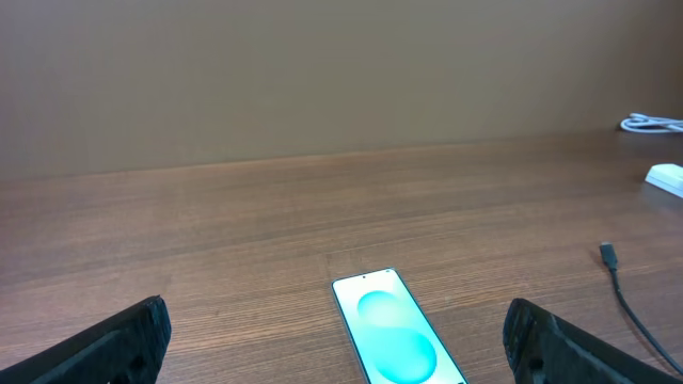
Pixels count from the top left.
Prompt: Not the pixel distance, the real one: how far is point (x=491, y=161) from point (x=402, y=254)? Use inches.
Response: About 12.6 inches.

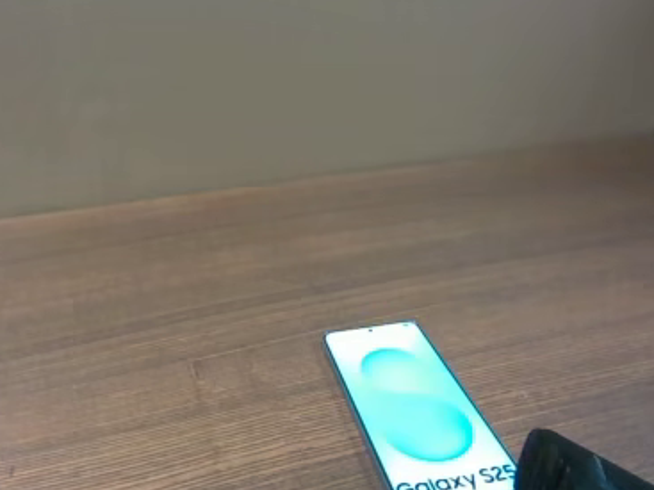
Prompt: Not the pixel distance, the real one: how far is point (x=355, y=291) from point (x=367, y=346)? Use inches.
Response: About 3.2 inches.

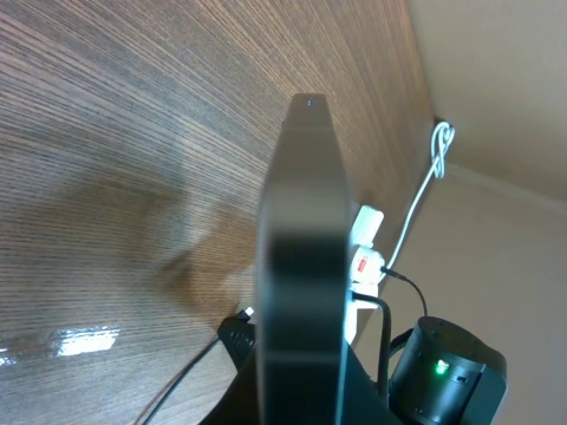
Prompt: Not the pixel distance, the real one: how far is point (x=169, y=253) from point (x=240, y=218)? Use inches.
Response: About 2.8 inches.

